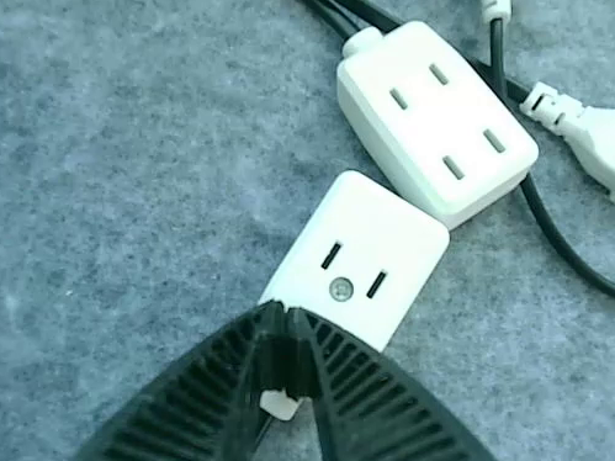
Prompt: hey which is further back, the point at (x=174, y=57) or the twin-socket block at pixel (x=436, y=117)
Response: The point at (x=174, y=57) is the farther one.

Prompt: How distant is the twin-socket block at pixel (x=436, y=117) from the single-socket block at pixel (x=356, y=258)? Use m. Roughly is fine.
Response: Estimated: 0.04 metres.

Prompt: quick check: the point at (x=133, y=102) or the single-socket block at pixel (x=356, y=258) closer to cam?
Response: Going with the single-socket block at pixel (x=356, y=258).

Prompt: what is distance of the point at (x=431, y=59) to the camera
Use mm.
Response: Depth: 131 millimetres.

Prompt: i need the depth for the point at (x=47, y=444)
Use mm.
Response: 129 millimetres, roughly.

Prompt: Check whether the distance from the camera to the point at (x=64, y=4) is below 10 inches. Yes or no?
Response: yes

